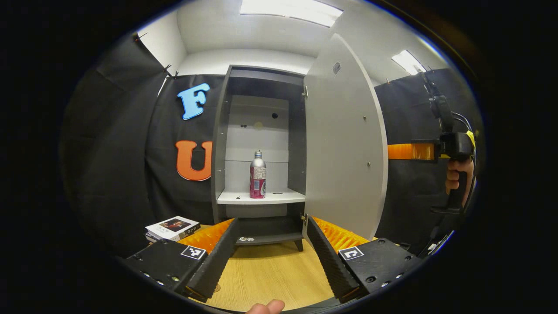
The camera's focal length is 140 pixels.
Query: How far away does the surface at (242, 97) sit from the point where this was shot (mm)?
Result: Around 718 mm.
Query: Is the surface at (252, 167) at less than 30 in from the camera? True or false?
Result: true
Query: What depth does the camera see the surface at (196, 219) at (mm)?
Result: It's about 723 mm away.
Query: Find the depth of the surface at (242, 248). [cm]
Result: 53.0 cm, roughly.
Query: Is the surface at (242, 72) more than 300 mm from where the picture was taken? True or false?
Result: true
